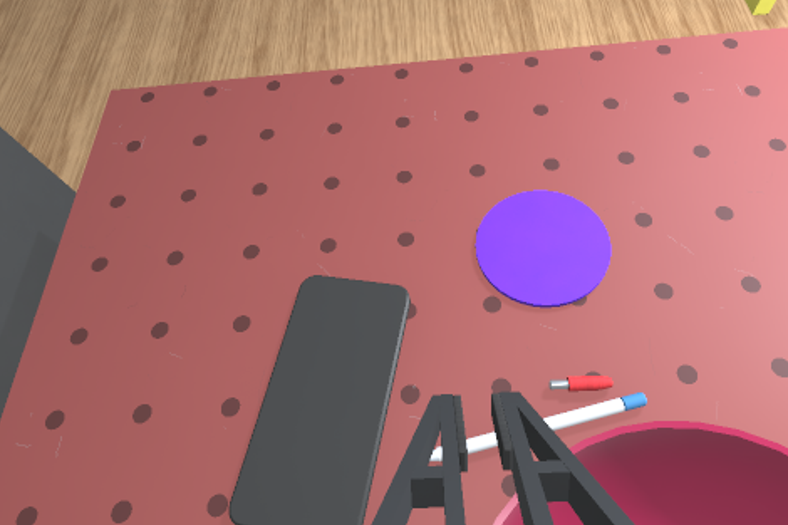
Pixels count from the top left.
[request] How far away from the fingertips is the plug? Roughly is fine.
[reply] That's about 186mm.
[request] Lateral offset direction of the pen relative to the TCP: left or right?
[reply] Right, judging by the image.
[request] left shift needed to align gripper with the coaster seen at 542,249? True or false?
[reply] False.
